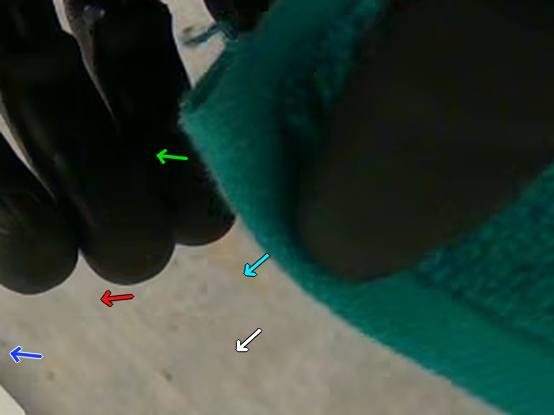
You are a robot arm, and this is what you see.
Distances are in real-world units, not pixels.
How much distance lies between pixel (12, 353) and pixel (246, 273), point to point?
227 mm.
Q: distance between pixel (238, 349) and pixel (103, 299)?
124 mm.
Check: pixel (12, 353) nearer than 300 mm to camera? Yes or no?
No.
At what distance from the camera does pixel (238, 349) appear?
578 mm.
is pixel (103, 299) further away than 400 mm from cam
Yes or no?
Yes.
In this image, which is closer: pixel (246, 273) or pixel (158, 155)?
Pixel (158, 155).
